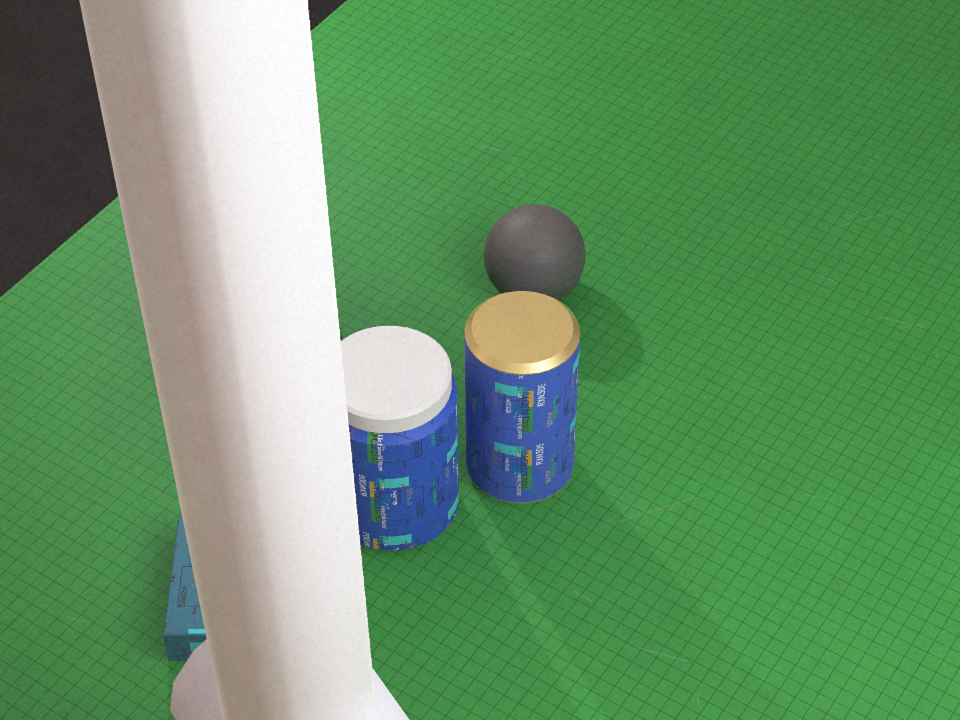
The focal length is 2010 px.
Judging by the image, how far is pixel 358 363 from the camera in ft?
3.69

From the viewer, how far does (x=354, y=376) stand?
1.12 metres

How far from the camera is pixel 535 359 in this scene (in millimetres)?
1124

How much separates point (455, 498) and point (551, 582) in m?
0.08

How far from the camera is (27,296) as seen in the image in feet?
4.38

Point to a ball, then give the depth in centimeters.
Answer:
[535,251], 127.8 centimeters

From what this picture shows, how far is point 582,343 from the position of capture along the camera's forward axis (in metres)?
1.30

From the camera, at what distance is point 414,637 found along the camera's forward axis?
1.14 meters

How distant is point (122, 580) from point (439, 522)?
7.40 inches

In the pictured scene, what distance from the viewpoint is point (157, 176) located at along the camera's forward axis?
62.1 centimetres

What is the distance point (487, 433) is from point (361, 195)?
294 millimetres

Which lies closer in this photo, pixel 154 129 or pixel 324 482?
pixel 154 129

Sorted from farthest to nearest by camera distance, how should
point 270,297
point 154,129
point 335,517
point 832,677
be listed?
1. point 832,677
2. point 335,517
3. point 270,297
4. point 154,129

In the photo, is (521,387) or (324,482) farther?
(521,387)

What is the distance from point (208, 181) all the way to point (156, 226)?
0.105 ft

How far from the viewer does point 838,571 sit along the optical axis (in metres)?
1.17

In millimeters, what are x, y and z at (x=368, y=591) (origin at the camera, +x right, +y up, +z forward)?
(-65, -134, 1165)

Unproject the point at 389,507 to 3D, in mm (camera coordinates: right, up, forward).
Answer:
(-52, -85, 1150)
